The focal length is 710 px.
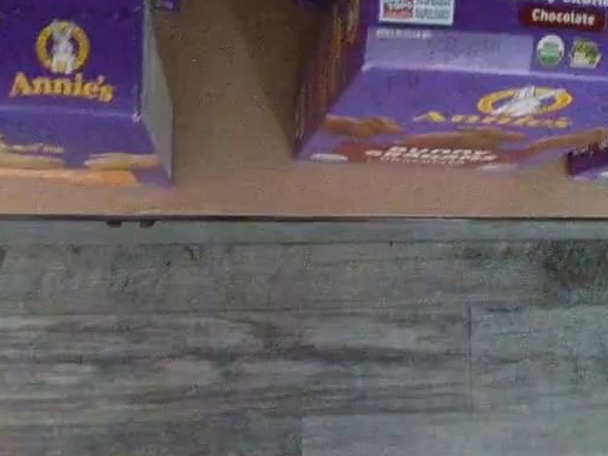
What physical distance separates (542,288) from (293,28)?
262 mm

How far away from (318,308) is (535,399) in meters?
0.17

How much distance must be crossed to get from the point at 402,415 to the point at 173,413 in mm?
164

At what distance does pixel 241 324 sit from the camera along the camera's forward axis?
0.50m

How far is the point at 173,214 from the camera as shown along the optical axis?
43.1cm

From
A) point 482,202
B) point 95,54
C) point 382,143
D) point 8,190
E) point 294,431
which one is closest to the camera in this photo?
point 95,54

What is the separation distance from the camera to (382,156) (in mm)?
400

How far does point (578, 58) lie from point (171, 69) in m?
0.26

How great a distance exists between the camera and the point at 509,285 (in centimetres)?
52.6

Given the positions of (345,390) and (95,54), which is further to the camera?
(345,390)

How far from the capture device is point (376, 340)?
20.09 inches

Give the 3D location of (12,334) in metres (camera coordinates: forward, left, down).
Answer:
(0.477, 0.199, 0.072)

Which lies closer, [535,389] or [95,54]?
[95,54]

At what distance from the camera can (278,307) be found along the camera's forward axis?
0.50 m

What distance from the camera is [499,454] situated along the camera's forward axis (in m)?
0.52

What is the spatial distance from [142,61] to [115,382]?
307 mm

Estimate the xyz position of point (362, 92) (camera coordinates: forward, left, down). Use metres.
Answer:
(0.269, -0.022, -0.051)

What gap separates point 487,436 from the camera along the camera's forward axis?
0.52 meters

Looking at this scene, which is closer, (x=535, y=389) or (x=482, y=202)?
(x=482, y=202)

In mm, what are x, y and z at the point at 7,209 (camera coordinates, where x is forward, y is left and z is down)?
(420, 176, -11)

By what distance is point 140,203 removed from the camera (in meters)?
0.43

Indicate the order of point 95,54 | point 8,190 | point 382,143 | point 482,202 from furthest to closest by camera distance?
point 482,202 → point 8,190 → point 382,143 → point 95,54
